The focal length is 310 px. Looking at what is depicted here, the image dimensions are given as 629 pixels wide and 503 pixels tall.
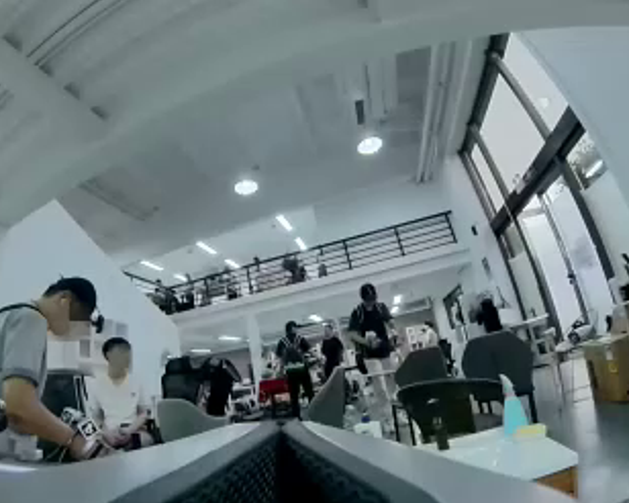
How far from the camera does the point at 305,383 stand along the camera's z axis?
14.192 feet

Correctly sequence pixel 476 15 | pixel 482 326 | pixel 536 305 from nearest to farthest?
pixel 476 15
pixel 536 305
pixel 482 326

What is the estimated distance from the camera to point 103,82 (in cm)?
153.3

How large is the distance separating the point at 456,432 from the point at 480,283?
5657 millimetres

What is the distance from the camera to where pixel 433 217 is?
22.833ft

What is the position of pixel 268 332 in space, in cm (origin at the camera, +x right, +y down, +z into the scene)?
(-109.6, 193.8, 716.8)

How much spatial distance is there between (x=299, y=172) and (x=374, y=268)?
112.49 inches

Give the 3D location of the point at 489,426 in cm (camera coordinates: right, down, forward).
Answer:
(84.6, 80.7, 123.9)

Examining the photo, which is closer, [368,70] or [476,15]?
[476,15]

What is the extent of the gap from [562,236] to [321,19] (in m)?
4.066

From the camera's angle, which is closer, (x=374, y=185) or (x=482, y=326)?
(x=482, y=326)

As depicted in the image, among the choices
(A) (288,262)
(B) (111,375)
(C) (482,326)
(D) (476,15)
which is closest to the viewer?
(D) (476,15)

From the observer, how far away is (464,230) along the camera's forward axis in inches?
253.60

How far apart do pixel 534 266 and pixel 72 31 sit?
19.296 feet

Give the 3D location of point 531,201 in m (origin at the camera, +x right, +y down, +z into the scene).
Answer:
(3.336, -0.809, 4.272)

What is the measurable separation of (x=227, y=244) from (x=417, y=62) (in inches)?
229.93

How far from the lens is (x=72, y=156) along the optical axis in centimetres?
171.5

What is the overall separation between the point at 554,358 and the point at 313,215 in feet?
19.534

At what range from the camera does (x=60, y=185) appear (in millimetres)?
1839

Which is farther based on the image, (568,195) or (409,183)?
(409,183)

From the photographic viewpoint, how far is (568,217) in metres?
3.432

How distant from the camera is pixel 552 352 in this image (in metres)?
2.450

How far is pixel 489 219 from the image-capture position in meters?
5.786
